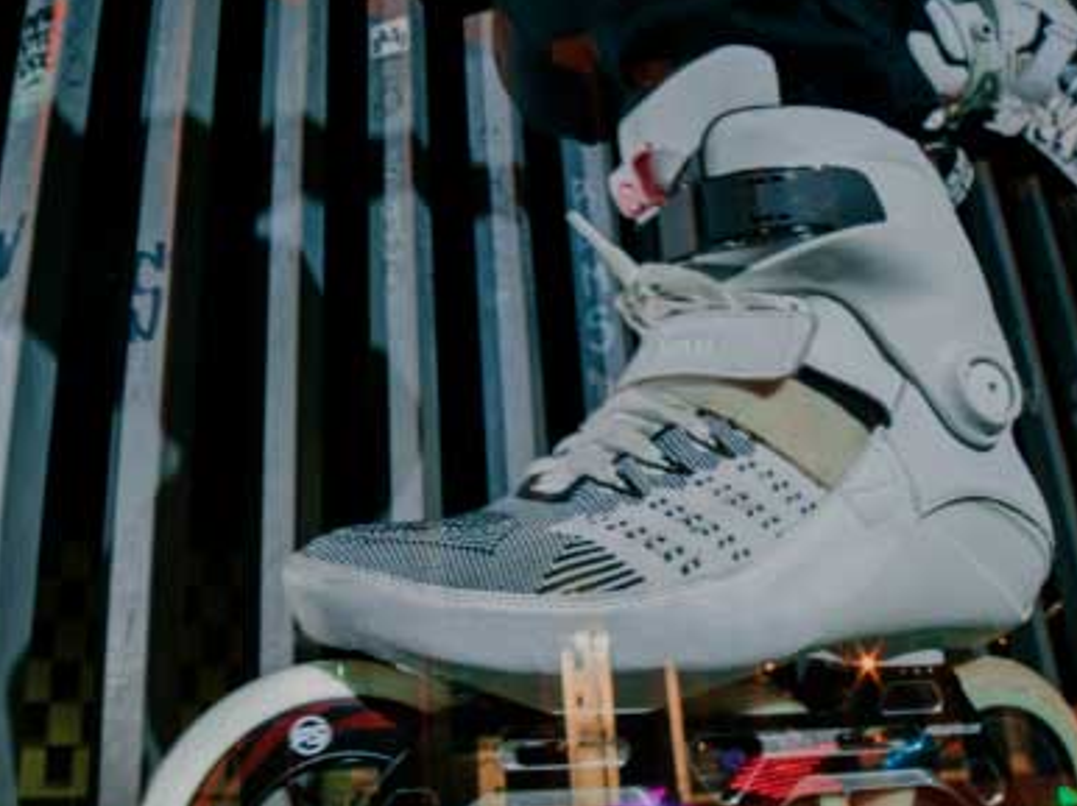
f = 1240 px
How much is the width of the plastic ankle buckle seen at (754, 210)? Use a full sentence. -> For the plastic ankle buckle seen at (754, 210), the width is 3.0 centimeters.
Camera distance of the white inline skate boot seen at (665, 642)? Use a full sentence. -> The z-distance from the camera to the white inline skate boot seen at (665, 642) is 42.0 centimeters.
